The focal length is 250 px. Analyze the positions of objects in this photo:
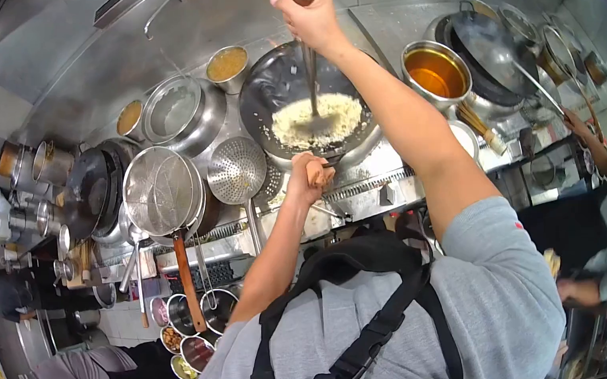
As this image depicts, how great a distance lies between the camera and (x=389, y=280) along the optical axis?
239 mm

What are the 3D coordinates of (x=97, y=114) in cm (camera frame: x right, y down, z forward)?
(-131.3, -49.0, 109.0)

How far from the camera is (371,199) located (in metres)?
0.733

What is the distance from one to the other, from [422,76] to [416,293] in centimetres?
72.6

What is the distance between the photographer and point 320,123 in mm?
636

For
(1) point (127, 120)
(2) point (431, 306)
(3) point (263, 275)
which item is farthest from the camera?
(1) point (127, 120)

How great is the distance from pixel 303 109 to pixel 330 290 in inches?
21.75

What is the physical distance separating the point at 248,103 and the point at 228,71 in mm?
268

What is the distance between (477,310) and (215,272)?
1630 millimetres

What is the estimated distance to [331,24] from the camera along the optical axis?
269 millimetres

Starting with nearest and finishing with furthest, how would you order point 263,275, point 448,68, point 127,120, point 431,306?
point 431,306 < point 263,275 < point 448,68 < point 127,120

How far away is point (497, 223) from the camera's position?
0.203 meters

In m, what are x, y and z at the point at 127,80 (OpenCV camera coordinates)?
(-1.028, -0.656, 1.056)

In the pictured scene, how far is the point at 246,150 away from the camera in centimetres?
85.1

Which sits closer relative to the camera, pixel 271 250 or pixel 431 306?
pixel 431 306

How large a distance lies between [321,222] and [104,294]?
1642 millimetres

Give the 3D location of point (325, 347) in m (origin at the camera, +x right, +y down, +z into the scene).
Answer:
(0.023, 0.147, 0.192)

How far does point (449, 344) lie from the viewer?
0.141 meters

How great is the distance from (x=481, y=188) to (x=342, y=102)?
53.3 cm

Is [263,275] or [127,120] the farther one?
[127,120]

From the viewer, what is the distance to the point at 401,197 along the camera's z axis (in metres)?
0.725

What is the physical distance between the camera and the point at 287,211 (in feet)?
1.669
